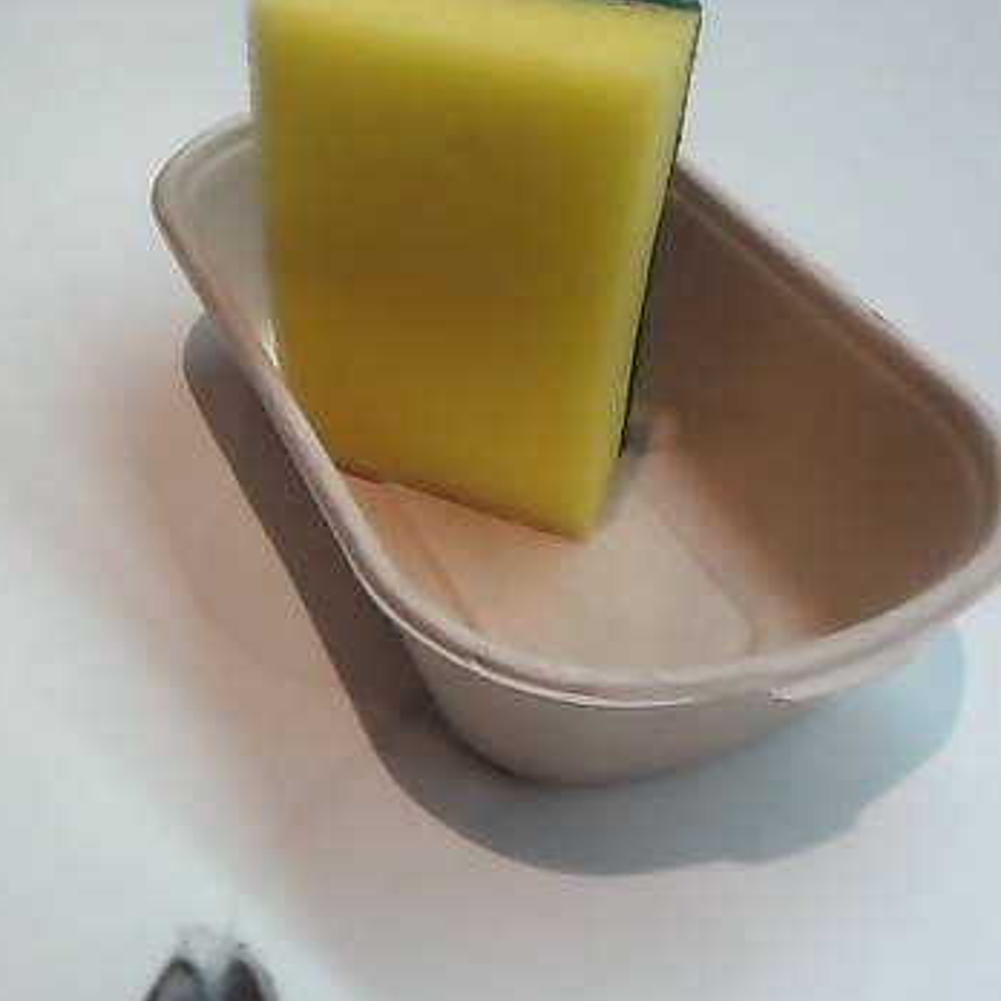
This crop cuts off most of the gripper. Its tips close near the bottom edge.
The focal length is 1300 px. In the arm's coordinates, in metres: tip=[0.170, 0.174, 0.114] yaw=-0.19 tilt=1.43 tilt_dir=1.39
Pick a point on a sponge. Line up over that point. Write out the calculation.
Sponge: at (464, 119)
Where the gripper would land: below the picture
Offset right in the picture ≈ 0.028 m
Offset up in the picture ≈ 0.149 m
Picture right, in the arm's axes = (cos(yaw), sin(yaw)) = (cos(-0.19), sin(-0.19)) = (0.982, -0.189)
Picture up, in the arm's axes = (-sin(yaw), cos(yaw)) = (0.189, 0.982)
Move = offset right × picture right + offset up × picture up = 0.028 × (0.982, -0.189) + 0.149 × (0.189, 0.982) = (0.056, 0.141) m
Target = tip + move = (0.170, 0.174) + (0.056, 0.141) = (0.226, 0.315) m
Distance to move = √(0.056² + 0.141²) = 0.152 m
Lined up already (within 0.02 m)? 0.152 ≥ 0.02, so no
